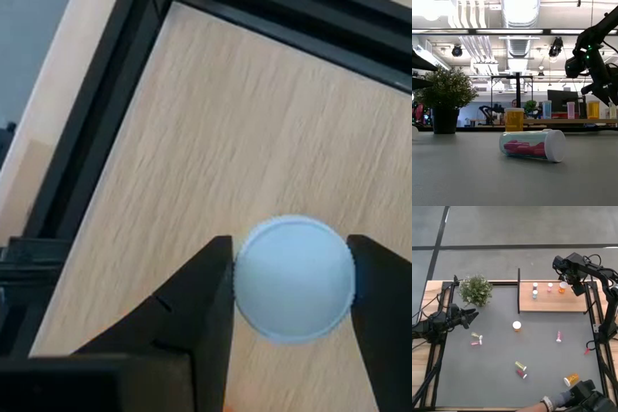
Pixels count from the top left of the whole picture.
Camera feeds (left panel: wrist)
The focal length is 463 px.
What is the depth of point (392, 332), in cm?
8.1
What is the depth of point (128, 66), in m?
0.187
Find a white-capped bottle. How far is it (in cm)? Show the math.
Pixel: (293, 279)
Opposite edges: (294, 215), (294, 343)
Apparent size = 343 − 215 = 128 px
Actual size ≈ 2.6 cm
Depth = focal length × actual size ÷ apparent size = 463 × 2.6 ÷ 128 = 9.4 cm
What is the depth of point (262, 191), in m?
0.160
